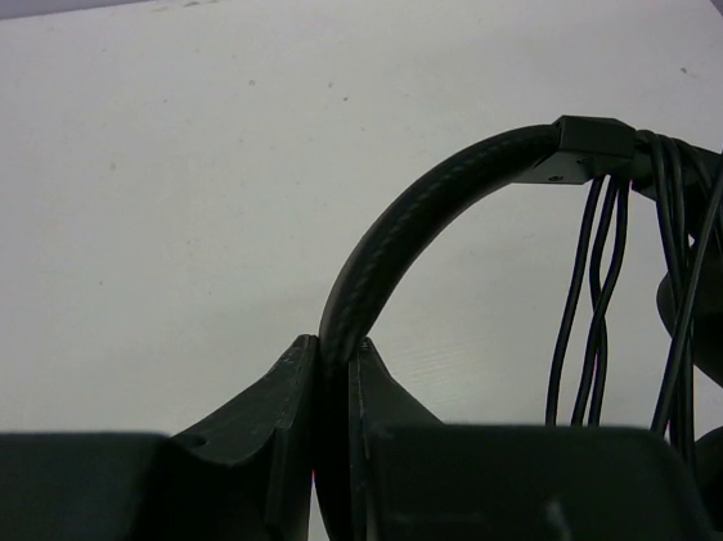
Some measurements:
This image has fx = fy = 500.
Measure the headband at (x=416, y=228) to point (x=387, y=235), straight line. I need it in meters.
0.008 m

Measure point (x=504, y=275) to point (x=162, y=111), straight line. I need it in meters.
0.403 m

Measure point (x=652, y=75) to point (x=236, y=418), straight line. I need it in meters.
0.712 m

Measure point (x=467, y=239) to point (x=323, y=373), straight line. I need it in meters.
0.404 m

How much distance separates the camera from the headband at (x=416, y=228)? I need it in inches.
5.1 in

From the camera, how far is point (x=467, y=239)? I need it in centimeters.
50.6 cm

